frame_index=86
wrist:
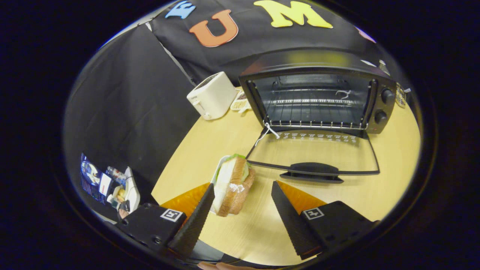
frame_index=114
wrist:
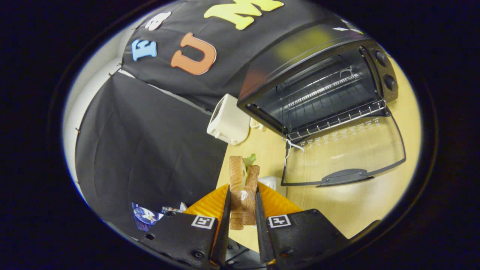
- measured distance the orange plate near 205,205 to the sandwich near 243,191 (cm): 4.2
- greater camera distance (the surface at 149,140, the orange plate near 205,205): surface at 149,140
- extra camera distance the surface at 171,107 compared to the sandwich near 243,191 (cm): 67.4
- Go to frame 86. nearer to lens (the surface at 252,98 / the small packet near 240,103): surface at 252,98
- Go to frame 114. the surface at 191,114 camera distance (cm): 86.0
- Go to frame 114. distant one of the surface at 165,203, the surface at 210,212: surface at 165,203
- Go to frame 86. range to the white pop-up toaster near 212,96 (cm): 43.1
